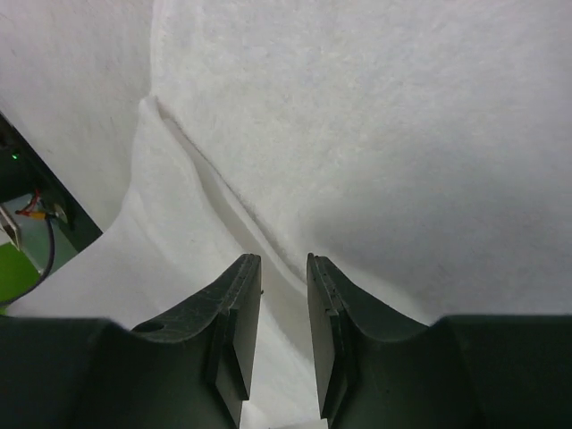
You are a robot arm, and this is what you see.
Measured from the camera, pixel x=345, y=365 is 62 mm away.
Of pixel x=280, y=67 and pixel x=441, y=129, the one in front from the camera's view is pixel x=441, y=129.
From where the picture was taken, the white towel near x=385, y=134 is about 130 mm away.
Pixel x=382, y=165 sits 137 mm from the camera.
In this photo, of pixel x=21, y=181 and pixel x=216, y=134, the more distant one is pixel x=21, y=181.
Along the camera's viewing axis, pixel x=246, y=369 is 105 mm out.
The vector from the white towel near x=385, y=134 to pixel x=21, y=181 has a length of 494 mm.
